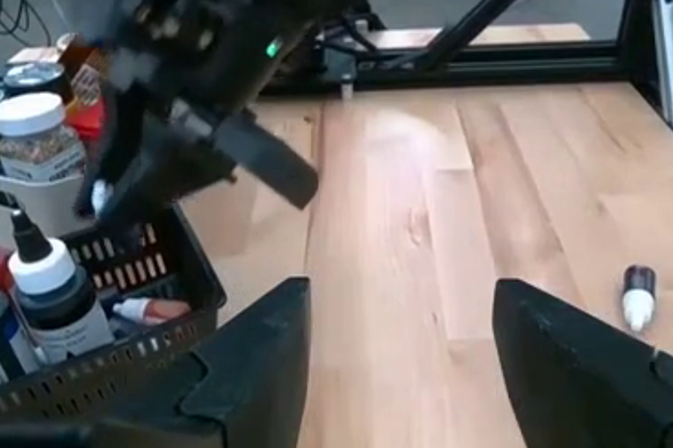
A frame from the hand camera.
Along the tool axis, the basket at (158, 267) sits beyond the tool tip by 270 mm.
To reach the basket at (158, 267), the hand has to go left.
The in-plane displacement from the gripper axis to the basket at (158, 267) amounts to 144 mm left and 123 mm down.
